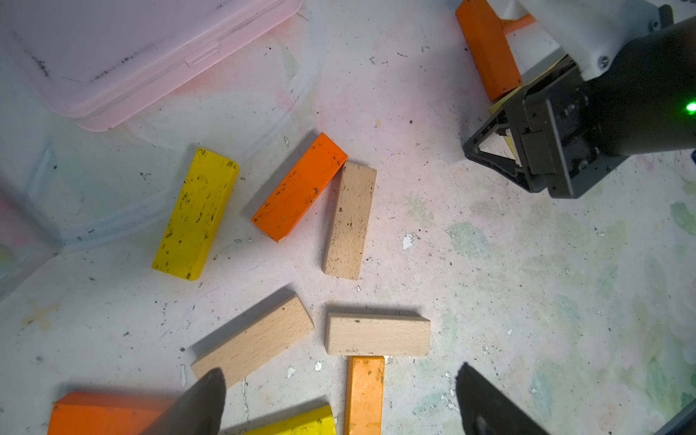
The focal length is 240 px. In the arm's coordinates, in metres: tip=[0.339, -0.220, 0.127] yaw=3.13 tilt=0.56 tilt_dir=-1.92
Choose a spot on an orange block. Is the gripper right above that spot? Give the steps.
Orange block: pixel (279, 215)
Spot straight below the gripper: (313, 304)
Offset right in the picture ≈ -0.028 m
Offset up in the picture ≈ 0.069 m
Picture right, in the arm's axes = (cos(yaw), sin(yaw)) = (cos(3.13), sin(3.13)) = (-1.000, 0.012)
Picture up, in the arm's axes = (-sin(yaw), cos(yaw)) = (-0.012, -1.000)
Move = offset right · picture right + offset up · picture up = -0.028 · (-1.000, 0.012) + 0.069 · (-0.012, -1.000) = (0.027, -0.069) m
New position = tip + move = (0.339, -0.220) + (0.027, -0.069) = (0.366, -0.289) m
Distance to move = √(0.027² + (-0.069)²) = 0.074 m
Lined up (within 0.02 m)? 0.074 ≥ 0.02, so no
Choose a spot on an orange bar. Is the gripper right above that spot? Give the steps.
Orange bar: pixel (479, 21)
Spot straight below the gripper: (313, 304)
Offset right in the picture ≈ 0.151 m
Offset up in the picture ≈ 0.239 m
Picture right, in the arm's axes = (cos(yaw), sin(yaw)) = (cos(3.13), sin(3.13)) = (-1.000, 0.012)
Picture up, in the arm's axes = (-sin(yaw), cos(yaw)) = (-0.012, -1.000)
Move = offset right · picture right + offset up · picture up = 0.151 · (-1.000, 0.012) + 0.239 · (-0.012, -1.000) = (-0.154, -0.237) m
New position = tip + move = (0.339, -0.220) + (-0.154, -0.237) = (0.185, -0.457) m
Distance to move = √((-0.154)² + (-0.237)²) = 0.283 m
Lined up (within 0.02 m)? 0.283 ≥ 0.02, so no
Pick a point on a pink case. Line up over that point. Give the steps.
Pink case: pixel (102, 56)
Spot straight below the gripper: (313, 304)
Offset right in the picture ≈ -0.137 m
Offset up in the picture ≈ 0.160 m
Picture right, in the arm's axes = (cos(yaw), sin(yaw)) = (cos(3.13), sin(3.13)) = (-1.000, 0.012)
Picture up, in the arm's axes = (-sin(yaw), cos(yaw)) = (-0.012, -1.000)
Move = offset right · picture right + offset up · picture up = -0.137 · (-1.000, 0.012) + 0.160 · (-0.012, -1.000) = (0.135, -0.162) m
New position = tip + move = (0.339, -0.220) + (0.135, -0.162) = (0.474, -0.382) m
Distance to move = √(0.135² + (-0.162)²) = 0.211 m
Lined up before the move (within 0.02 m)? 0.211 ≥ 0.02, so no
